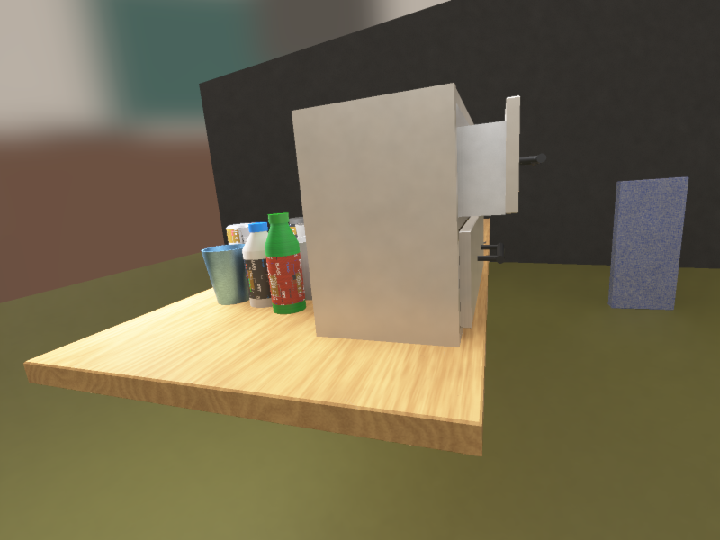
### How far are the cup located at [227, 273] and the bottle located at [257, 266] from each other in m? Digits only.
0.065

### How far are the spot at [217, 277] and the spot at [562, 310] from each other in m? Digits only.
2.270

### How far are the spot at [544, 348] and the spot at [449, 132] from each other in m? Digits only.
1.759

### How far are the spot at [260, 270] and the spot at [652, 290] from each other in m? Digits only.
2.478

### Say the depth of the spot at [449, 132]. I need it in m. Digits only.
0.355

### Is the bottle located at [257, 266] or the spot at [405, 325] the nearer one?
spot at [405, 325]

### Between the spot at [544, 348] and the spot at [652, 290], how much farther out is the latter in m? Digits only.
0.362

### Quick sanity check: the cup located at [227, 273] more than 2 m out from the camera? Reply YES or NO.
NO

